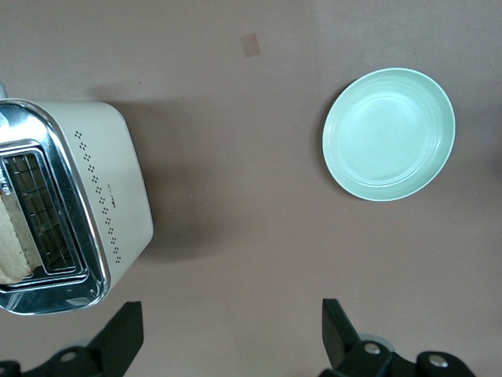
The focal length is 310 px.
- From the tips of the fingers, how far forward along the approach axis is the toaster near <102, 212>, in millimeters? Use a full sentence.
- Along the gripper's pointing direction, the toaster near <102, 212> lies ahead of the fingertips by 195 mm.
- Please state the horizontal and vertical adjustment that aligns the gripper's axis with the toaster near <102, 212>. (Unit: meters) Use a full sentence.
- The in-plane displacement from the gripper axis to the toaster near <102, 212> amounts to 0.169 m left and 0.021 m up.
